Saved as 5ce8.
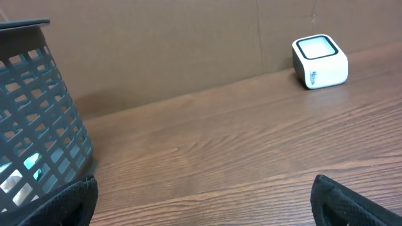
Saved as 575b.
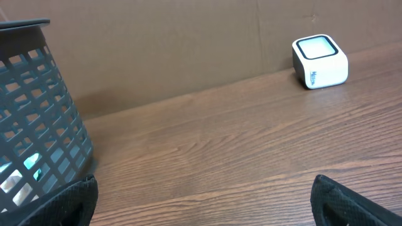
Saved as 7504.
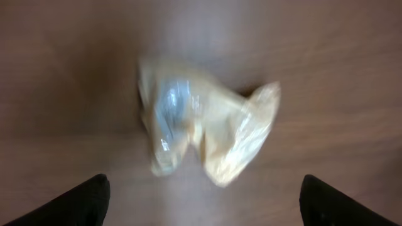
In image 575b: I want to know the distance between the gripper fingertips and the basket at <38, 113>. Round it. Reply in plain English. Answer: Estimated at 30 cm.
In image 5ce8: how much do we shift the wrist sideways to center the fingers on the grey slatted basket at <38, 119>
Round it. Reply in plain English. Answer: About 23 cm left.
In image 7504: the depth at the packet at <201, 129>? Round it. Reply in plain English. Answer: It's roughly 26 cm from the lens.
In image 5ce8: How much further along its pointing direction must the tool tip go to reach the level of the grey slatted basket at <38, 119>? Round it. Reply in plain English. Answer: 18 cm.
